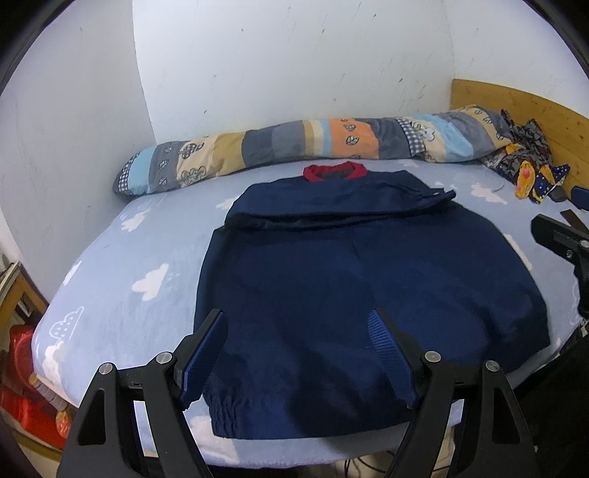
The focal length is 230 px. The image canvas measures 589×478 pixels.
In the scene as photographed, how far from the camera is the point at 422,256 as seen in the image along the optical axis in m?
0.326

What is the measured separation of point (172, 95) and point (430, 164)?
137.2 cm

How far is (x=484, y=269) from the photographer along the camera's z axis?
28.6 centimetres

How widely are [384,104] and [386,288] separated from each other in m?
1.283

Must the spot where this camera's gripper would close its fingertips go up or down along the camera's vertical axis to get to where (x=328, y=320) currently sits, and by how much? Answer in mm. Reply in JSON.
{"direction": "down", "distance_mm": 55}

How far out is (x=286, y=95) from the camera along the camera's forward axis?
106.5 centimetres

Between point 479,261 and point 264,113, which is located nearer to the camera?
point 479,261

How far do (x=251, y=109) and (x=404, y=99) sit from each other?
0.922 meters

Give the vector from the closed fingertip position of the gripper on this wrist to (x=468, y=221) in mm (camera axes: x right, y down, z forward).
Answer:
(366, -91, 255)

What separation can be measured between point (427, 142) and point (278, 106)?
0.813 metres

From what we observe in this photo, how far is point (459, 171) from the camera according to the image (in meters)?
0.655

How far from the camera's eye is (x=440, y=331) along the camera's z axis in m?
0.227

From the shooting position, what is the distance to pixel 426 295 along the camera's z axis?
0.271m

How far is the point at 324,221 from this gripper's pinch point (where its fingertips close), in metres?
0.300

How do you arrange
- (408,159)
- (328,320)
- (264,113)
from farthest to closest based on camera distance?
(264,113) → (408,159) → (328,320)

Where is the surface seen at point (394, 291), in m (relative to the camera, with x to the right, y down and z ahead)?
(0.135, 0.060, 0.292)

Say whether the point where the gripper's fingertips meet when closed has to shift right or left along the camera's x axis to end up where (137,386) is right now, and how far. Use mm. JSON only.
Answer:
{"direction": "left", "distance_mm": 57}

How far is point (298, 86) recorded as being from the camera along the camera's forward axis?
1.034 meters

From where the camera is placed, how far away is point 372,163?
0.771 metres

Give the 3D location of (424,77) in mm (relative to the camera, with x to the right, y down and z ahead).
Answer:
(789, -1055, 951)

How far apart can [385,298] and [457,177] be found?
0.621 meters

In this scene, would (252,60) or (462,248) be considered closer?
(462,248)

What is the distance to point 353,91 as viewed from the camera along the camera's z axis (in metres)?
1.057

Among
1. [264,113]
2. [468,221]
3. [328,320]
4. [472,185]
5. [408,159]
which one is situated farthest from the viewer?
[264,113]

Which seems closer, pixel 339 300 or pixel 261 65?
pixel 339 300

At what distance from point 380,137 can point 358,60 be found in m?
0.641

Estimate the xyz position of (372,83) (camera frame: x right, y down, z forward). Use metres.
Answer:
(0.435, -0.947, 1.020)
